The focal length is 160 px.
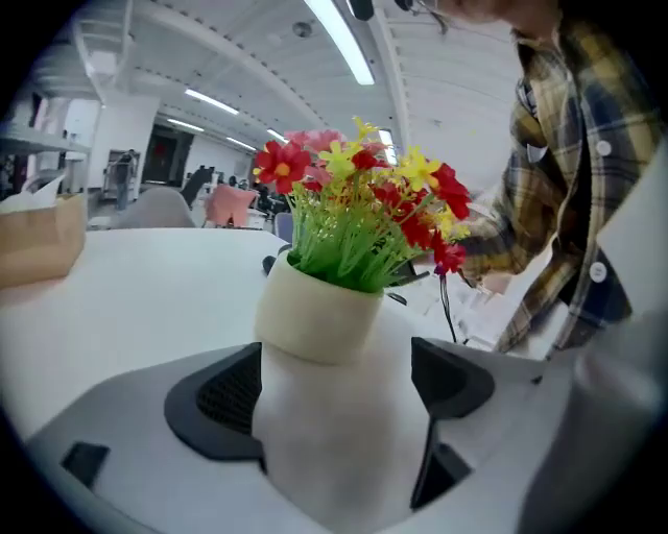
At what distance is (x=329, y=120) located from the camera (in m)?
2.705

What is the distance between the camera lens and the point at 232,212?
198.8cm

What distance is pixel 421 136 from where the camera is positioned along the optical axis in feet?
7.178

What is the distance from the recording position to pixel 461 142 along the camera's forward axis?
5.912ft

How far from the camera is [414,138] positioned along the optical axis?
91.88 inches
